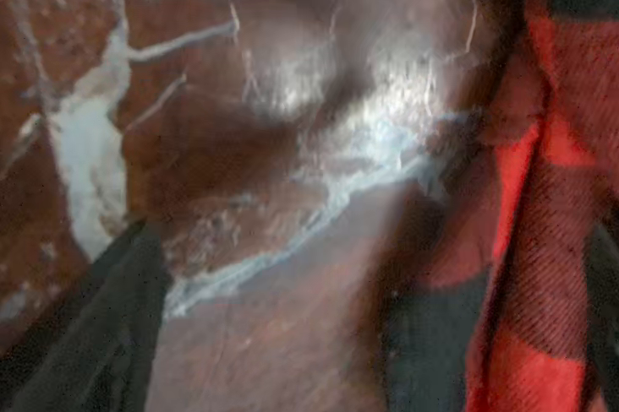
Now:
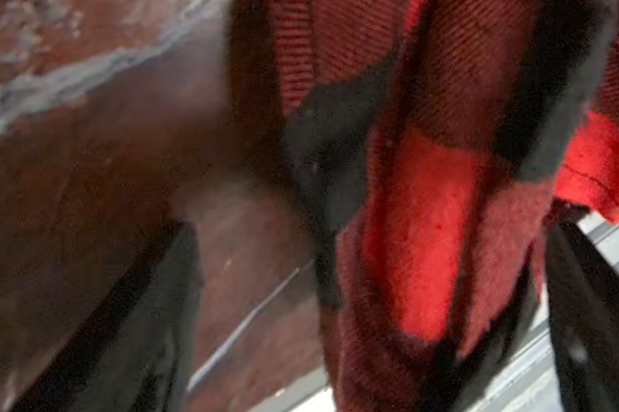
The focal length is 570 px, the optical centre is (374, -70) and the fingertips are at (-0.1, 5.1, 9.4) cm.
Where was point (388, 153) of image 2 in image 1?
[485, 359]
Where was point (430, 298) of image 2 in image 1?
out of view
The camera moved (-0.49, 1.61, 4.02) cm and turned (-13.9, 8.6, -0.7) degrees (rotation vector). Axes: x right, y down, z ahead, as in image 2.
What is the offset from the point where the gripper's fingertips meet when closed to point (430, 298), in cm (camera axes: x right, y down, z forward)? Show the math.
Same point in image 1: out of view, so can't triangulate
Depth by eye ≈ 10.1 cm
Right of the camera ≈ 1.0 cm
Down from the camera ≈ 6.1 cm
Offset = (right, down, depth) - fingertips = (1.0, 6.1, 10.1) - (-0.1, 5.1, 9.4) = (1.1, 1.0, 0.7) cm
Between the fingers? maybe
